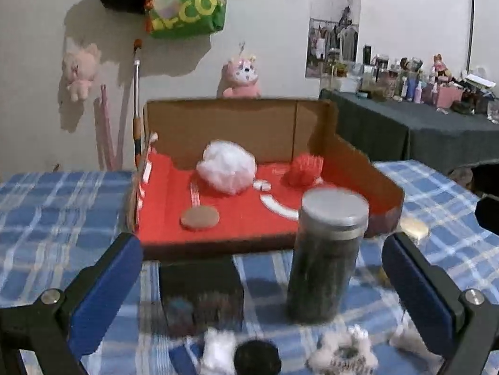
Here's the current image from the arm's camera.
For a two-finger grasp, how wide is the metal lid?
A: 0.02 m B: 0.04 m C: 0.05 m D: 0.08 m
C: 0.05 m
Checking: how far is the cardboard box at pixel 360,161 from my camera right now?
A: 0.48 m B: 0.24 m
A: 0.48 m
Looking at this photo, what's the depth of the metal lid?
A: 0.23 m B: 0.33 m
A: 0.23 m
Using depth, how far is the black box at pixel 201,297 from the white fluffy scrap at pixel 217,352?
A: 0.18 m B: 0.05 m C: 0.12 m D: 0.07 m
B: 0.05 m
